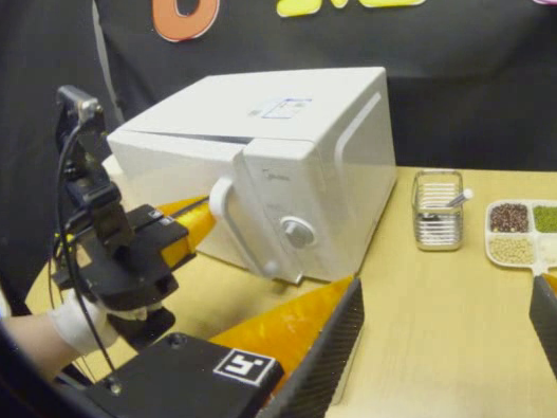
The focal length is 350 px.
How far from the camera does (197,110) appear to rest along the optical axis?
54.0 centimetres

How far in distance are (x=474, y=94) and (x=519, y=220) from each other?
34.3 centimetres

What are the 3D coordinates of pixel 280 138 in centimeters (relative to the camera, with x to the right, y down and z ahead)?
(0.0, -8.6, 37.0)

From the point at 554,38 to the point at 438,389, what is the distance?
72.3 cm

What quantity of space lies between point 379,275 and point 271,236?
0.171m

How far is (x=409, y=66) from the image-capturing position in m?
0.628

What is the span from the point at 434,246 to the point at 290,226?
0.229 m

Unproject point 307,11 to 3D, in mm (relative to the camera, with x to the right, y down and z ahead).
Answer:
(22, -507, 678)

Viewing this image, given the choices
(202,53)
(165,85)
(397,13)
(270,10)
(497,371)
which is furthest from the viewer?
(165,85)

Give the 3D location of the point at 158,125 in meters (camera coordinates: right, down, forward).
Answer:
(-0.215, -0.138, 0.536)

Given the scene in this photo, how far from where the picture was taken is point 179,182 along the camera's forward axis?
1.544 ft

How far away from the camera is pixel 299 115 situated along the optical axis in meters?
0.408

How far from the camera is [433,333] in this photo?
14.64 inches

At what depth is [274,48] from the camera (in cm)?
77.5

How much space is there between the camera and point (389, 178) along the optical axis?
583 millimetres

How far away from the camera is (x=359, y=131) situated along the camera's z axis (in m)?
0.434

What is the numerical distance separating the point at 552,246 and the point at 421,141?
0.438 m

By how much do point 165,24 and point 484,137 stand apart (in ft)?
3.213

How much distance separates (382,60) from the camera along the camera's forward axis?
65.6cm

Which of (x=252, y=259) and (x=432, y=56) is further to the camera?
(x=432, y=56)

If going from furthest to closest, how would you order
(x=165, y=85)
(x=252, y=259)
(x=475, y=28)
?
1. (x=165, y=85)
2. (x=475, y=28)
3. (x=252, y=259)

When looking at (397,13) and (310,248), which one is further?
(397,13)

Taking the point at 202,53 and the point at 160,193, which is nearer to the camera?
the point at 160,193
